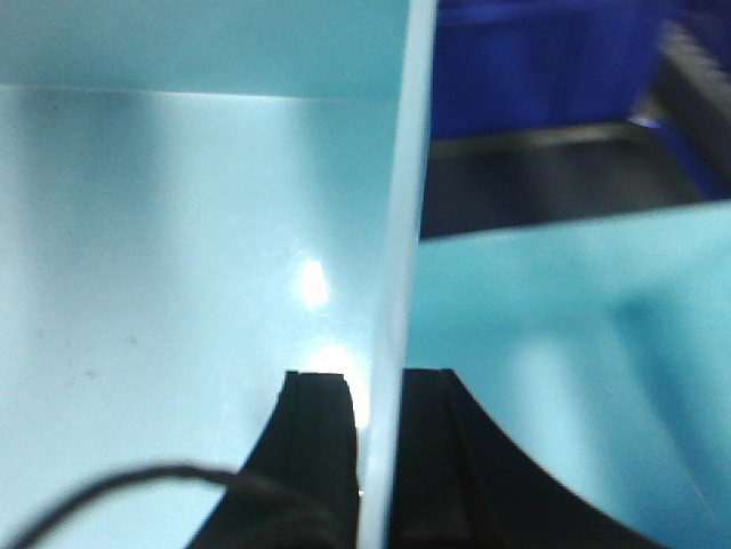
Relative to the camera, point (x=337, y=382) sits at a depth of 9.7 centimetres.
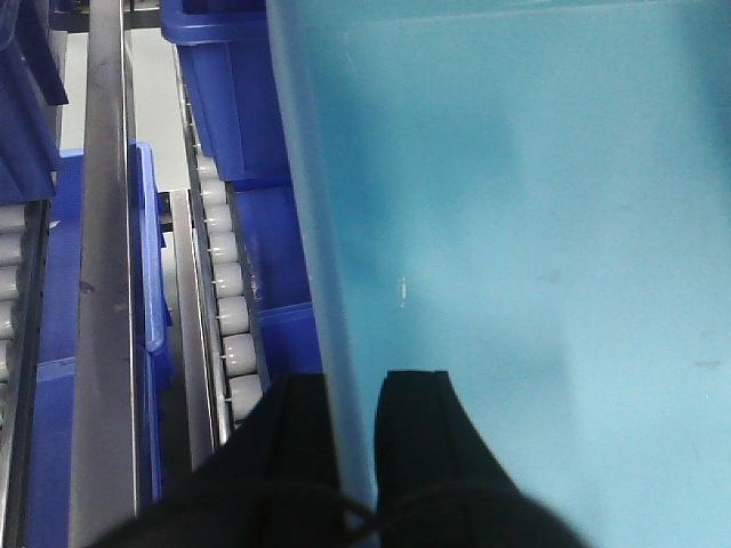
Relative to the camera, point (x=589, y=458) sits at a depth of 18.8 centimetres.
